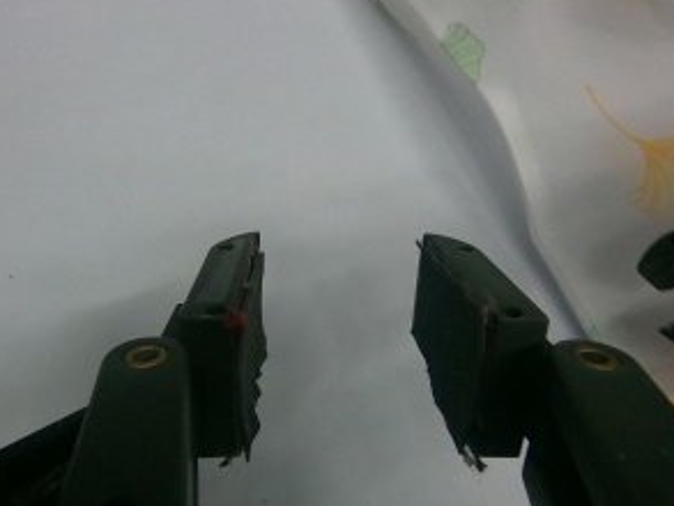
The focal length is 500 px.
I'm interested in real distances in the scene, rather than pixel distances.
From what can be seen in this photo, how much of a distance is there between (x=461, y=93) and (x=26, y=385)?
19.3 cm

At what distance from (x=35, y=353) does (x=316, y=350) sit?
0.264 ft

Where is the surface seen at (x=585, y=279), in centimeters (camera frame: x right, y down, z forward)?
(8.6, 0.9, 18.2)

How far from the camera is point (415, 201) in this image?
0.186m

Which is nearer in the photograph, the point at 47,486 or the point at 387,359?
the point at 47,486

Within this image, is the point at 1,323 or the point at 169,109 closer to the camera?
the point at 1,323

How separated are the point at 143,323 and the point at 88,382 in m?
0.022

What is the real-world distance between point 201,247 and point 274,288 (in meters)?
0.028

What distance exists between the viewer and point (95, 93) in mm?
177

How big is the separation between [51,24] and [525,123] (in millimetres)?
185

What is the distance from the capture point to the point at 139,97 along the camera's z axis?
0.591 feet

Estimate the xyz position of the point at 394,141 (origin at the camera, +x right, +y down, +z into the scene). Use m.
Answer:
(0.022, -0.043, 0.197)

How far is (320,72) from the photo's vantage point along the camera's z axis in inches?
8.08

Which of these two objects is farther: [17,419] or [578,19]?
[578,19]

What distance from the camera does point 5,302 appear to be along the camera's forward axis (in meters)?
0.137

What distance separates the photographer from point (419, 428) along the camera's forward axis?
5.85 inches

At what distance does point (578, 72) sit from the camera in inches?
8.13

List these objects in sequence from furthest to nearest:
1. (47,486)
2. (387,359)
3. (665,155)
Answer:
(665,155), (387,359), (47,486)

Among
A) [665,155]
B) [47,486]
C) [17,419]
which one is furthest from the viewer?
[665,155]

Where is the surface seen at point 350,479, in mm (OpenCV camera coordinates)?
(4, 63, 138)

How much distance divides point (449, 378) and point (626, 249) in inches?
5.07

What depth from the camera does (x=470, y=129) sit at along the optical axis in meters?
0.208

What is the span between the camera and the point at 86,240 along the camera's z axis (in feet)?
0.496
